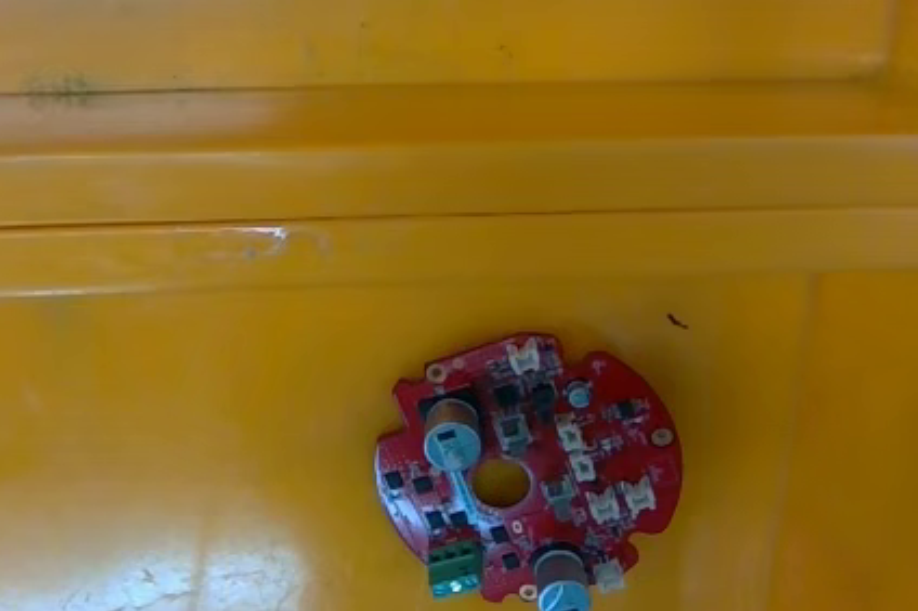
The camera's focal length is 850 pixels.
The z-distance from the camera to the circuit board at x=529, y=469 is 25.8 centimetres.
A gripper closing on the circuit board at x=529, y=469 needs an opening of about 9.3 centimetres.
